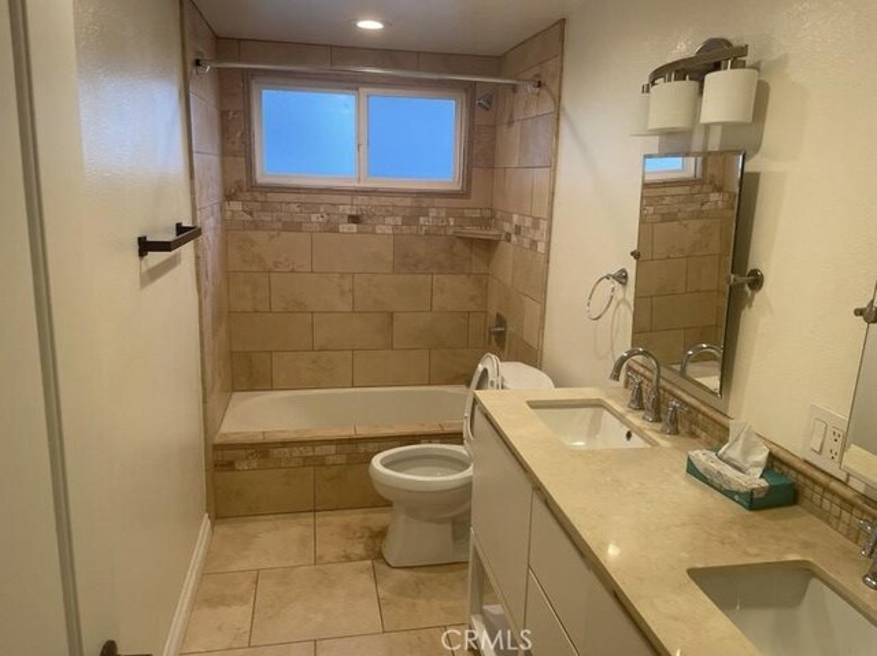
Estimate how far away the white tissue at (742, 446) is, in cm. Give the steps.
Endpoints: (720, 447), (765, 468)
True size: about 11.8 cm
Size in the image = sqrt((765 - 720)^2 + (468 - 447)^2) = 50 px
Focal length: about 650 px
Depth = focal length * true size / size in the image = 650 * 11.8 / 50 = 153.4 cm
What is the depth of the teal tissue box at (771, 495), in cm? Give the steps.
Endpoints: (687, 473), (796, 485)
True size: about 24.6 cm
Size in the image = sqrt((796 - 687)^2 + (485 - 473)^2) = 110 px
Depth = focal length * true size / size in the image = 650 * 24.6 / 110 = 145.4 cm
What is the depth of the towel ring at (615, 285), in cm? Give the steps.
Endpoints: (625, 267), (587, 316)
True size: about 23.7 cm
Size in the image = sqrt((625 - 587)^2 + (316 - 267)^2) = 62 px
Depth = focal length * true size / size in the image = 650 * 23.7 / 62 = 248.5 cm
